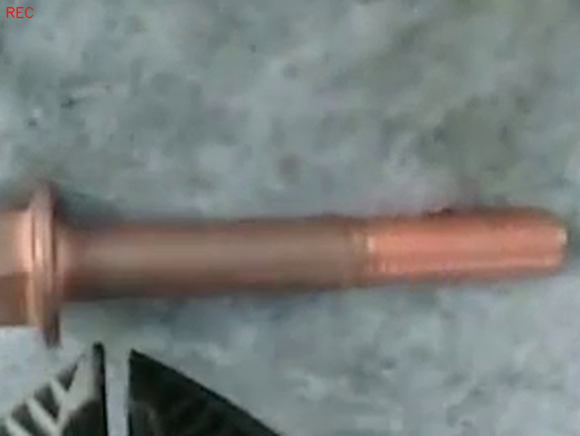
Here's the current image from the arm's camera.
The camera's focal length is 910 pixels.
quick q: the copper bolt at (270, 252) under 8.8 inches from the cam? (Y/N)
Y
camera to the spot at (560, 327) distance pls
5.3 inches
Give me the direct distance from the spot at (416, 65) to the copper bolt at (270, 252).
1.2 inches
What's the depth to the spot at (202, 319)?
5.1 inches
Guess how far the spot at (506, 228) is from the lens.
5.0 inches
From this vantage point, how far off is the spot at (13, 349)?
5.0 inches
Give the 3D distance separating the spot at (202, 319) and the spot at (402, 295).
1.1 inches
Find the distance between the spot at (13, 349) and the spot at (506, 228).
2.8 inches
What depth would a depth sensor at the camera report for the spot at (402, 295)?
5.2 inches
